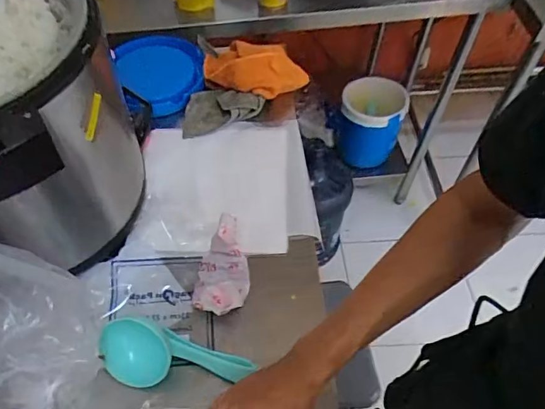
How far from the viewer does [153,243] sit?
0.696 meters

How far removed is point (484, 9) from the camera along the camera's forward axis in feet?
4.199

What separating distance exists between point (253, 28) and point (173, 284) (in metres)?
0.716

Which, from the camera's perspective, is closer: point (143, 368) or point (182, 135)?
point (143, 368)

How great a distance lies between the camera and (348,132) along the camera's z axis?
5.649 feet

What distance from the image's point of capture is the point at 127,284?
655mm

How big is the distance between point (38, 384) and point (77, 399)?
75 millimetres

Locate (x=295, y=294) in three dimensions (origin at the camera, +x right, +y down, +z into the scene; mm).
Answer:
(32, 131, 668)

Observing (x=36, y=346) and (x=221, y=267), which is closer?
(x=36, y=346)

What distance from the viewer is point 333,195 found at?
4.619ft

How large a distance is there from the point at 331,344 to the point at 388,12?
976 mm

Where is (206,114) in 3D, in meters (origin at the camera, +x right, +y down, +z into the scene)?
(-0.128, -0.167, 0.884)

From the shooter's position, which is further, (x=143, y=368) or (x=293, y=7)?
(x=293, y=7)

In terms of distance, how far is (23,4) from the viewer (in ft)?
1.763

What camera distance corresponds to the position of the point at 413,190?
69.96 inches

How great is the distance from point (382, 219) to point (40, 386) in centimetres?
147.0

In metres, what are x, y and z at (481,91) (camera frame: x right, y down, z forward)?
(0.885, -0.471, 2.153)

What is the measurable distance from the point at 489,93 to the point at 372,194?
824mm

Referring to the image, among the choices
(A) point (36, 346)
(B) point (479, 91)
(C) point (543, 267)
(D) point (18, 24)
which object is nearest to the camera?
(C) point (543, 267)

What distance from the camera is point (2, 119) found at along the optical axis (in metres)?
0.430

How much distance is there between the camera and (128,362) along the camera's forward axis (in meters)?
0.573

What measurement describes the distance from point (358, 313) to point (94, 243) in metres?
0.398

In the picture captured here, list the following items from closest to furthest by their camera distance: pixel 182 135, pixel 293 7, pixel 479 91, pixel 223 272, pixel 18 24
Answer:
pixel 18 24 → pixel 223 272 → pixel 182 135 → pixel 293 7 → pixel 479 91
